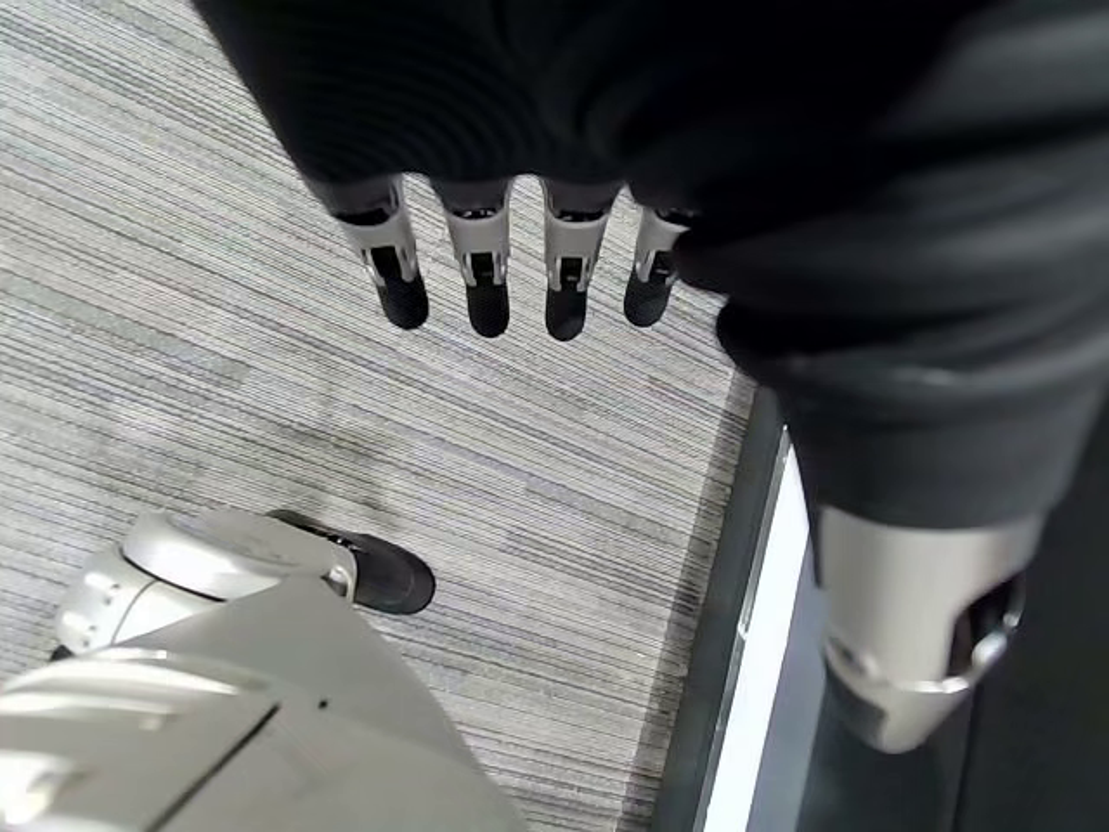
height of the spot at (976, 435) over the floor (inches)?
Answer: 22.7
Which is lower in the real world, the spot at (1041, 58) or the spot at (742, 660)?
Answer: spot at (742, 660)
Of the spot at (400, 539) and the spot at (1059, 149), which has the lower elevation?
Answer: spot at (400, 539)
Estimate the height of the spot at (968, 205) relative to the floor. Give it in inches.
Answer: 23.0
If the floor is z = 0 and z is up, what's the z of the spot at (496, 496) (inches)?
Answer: 0.0
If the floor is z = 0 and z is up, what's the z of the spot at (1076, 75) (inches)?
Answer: 23.3
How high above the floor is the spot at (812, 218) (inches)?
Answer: 22.7
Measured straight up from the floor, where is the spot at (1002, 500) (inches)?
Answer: 22.6
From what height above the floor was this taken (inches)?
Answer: 24.0
